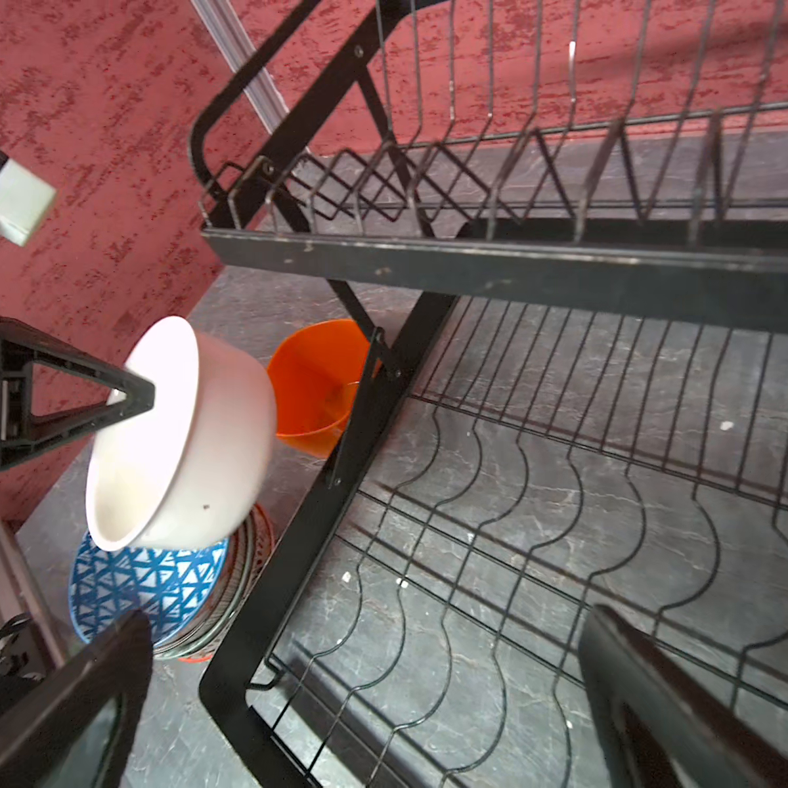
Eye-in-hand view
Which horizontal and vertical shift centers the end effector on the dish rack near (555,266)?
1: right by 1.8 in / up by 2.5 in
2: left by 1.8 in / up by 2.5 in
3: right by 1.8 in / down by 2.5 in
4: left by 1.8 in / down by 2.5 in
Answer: 1
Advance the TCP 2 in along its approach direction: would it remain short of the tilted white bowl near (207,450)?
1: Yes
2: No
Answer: 1
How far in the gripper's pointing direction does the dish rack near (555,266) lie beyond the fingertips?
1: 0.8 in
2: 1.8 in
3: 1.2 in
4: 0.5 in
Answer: 2
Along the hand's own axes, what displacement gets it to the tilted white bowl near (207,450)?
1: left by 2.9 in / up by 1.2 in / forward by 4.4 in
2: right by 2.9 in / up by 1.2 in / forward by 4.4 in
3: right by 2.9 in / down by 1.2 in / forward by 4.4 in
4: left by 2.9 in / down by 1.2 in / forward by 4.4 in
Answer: 4
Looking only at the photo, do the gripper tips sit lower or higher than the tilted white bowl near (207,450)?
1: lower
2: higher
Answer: 1
